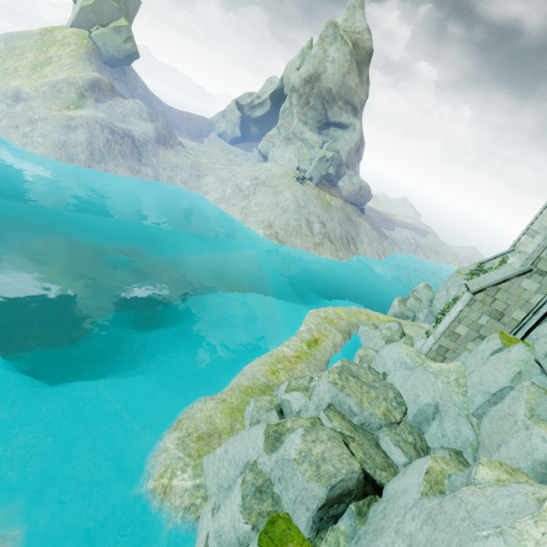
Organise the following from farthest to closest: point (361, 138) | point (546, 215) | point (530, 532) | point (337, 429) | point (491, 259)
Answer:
point (361, 138)
point (491, 259)
point (546, 215)
point (337, 429)
point (530, 532)

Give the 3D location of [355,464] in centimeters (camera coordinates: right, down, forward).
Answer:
(219, 514, 838)

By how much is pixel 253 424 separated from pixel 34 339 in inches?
620

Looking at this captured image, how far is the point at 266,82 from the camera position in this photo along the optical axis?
67807mm

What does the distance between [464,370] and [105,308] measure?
24.6 meters

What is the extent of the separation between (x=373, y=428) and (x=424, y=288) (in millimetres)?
21721

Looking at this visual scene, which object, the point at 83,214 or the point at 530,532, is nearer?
the point at 530,532

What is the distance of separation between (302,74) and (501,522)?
54926mm

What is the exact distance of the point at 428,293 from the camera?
2894 cm

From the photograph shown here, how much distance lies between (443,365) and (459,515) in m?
7.18

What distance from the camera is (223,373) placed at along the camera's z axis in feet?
55.8

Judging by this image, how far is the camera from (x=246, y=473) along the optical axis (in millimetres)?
8797

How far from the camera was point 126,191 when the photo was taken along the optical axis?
34043 mm

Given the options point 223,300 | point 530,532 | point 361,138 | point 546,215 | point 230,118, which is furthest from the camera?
point 230,118

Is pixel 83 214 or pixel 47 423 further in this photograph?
pixel 83 214

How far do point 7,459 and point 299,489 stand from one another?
370 inches

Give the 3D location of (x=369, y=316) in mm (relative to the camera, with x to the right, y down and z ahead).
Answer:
(8589, 3864, 28031)

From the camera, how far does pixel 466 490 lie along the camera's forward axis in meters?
6.29

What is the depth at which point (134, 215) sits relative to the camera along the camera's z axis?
32710mm

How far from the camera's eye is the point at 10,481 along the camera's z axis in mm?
9274

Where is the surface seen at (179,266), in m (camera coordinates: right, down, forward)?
(-9.65, -0.73, 31.25)

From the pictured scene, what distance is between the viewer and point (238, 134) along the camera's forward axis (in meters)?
61.8

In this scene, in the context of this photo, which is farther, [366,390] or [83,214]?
[83,214]
